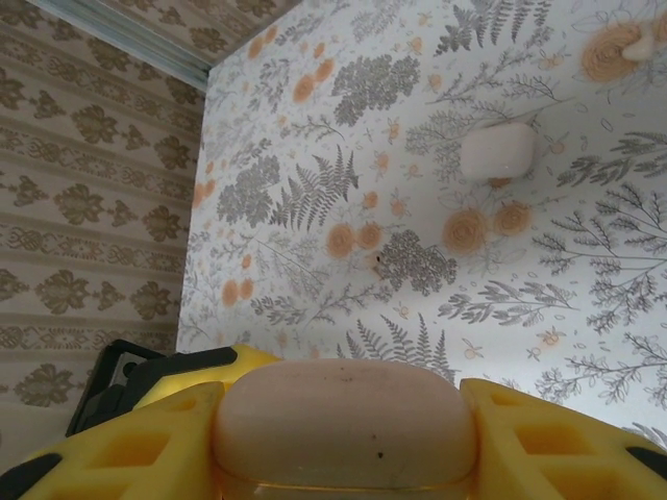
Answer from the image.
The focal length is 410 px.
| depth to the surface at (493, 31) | 376mm |
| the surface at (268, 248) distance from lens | 545mm |
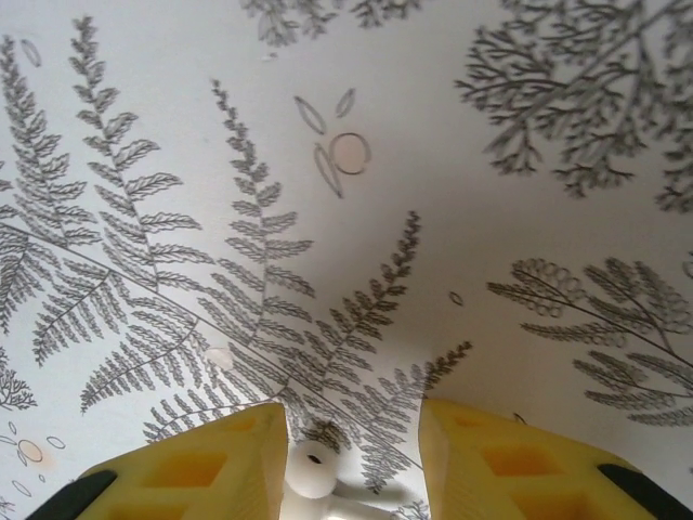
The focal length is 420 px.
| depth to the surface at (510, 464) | 72mm |
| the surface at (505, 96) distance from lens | 67mm |
